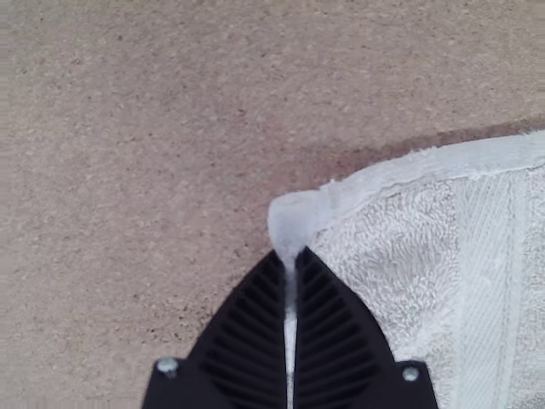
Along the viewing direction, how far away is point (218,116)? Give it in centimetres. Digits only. 12.3
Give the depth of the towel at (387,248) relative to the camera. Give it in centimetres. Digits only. 13.2
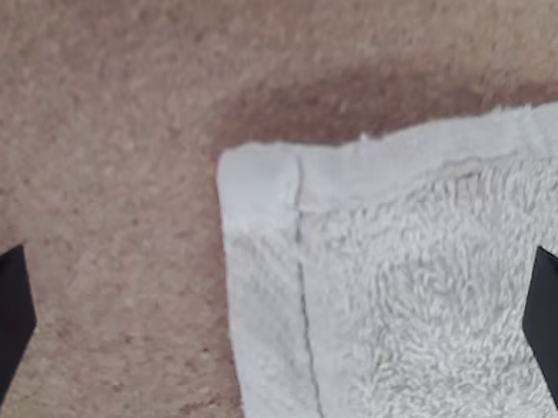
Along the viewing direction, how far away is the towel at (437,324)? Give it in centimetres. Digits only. 13.3
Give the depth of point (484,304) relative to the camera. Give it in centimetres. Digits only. 13.3
